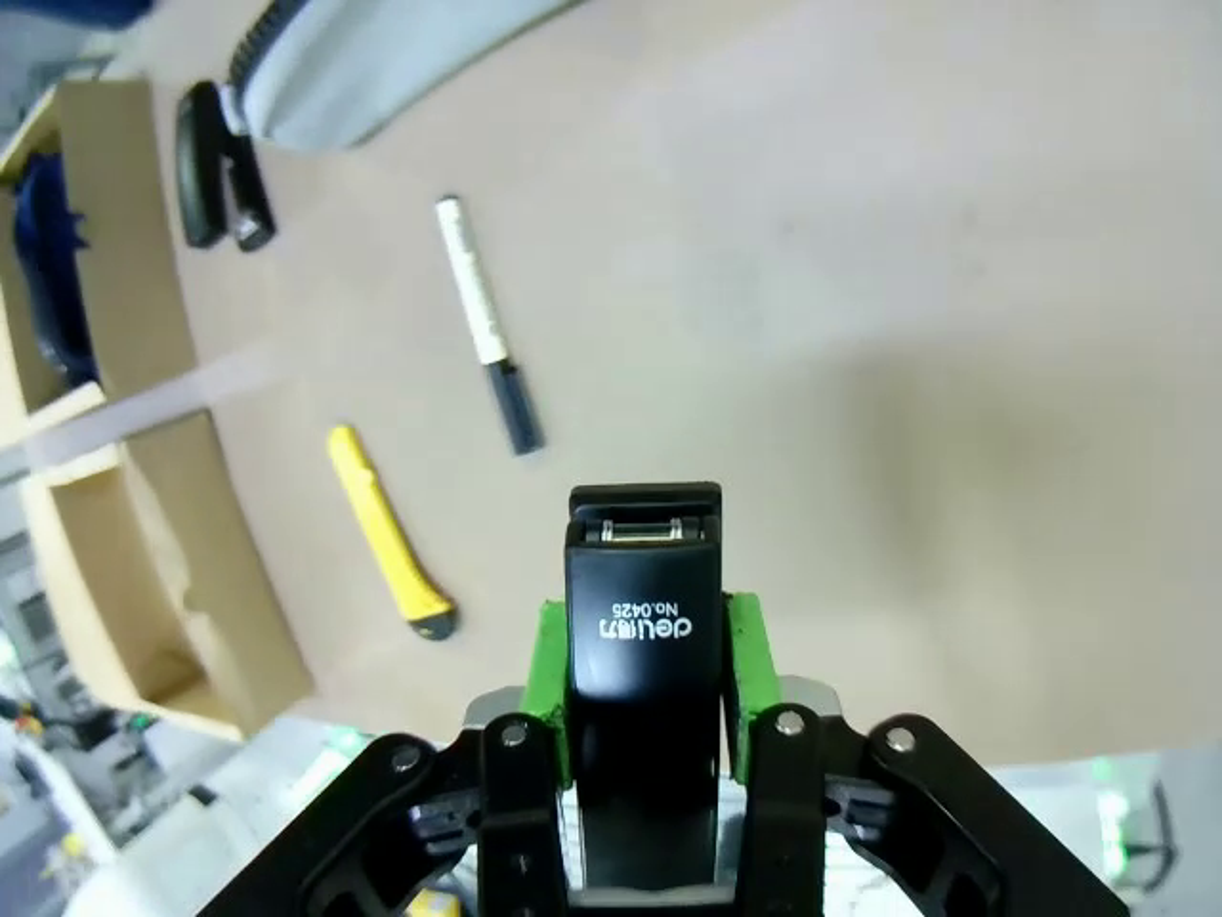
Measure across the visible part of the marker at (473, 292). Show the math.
Actual span ≈ 13.7 cm
Opposite edges: (441, 200), (529, 451)
Span in pixels = sqrt((529 - 441)^2 + (451 - 200)^2) = 266 px
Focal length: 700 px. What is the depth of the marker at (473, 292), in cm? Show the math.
Depth = focal length * actual span / span in pixels = 700 * 13.7 / 266 = 36.1 cm
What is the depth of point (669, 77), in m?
0.273
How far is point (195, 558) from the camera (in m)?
0.430
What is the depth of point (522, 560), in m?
0.388
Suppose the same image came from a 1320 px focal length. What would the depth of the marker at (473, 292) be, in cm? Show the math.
Depth = focal length * actual span / span in pixels = 1320 * 13.7 / 266 = 68.0 cm
